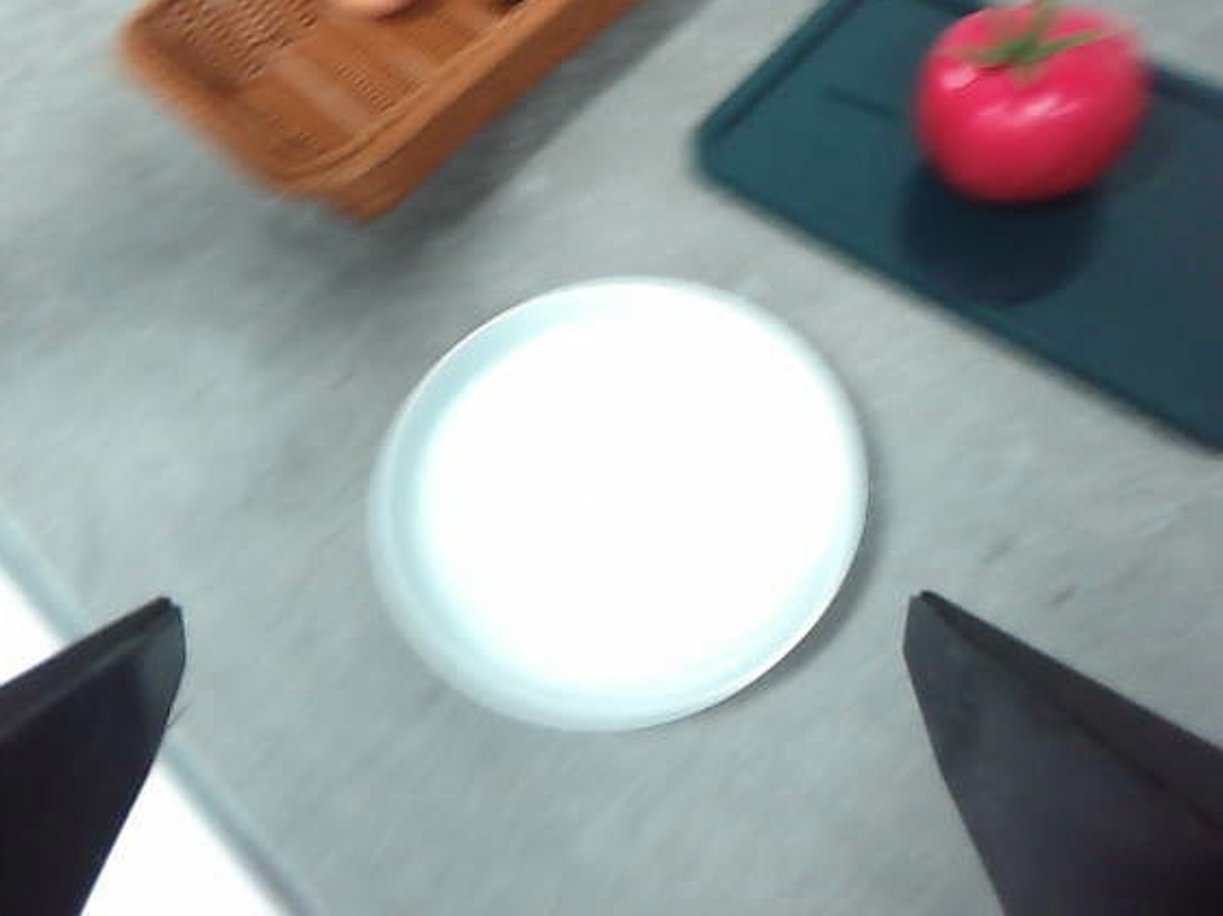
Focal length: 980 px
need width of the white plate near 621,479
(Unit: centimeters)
The white plate near 621,479 is approximately 19.0 centimetres in width.
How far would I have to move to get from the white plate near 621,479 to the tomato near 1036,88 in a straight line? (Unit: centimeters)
distance from the white plate near 621,479 to the tomato near 1036,88 is roughly 21.5 centimetres
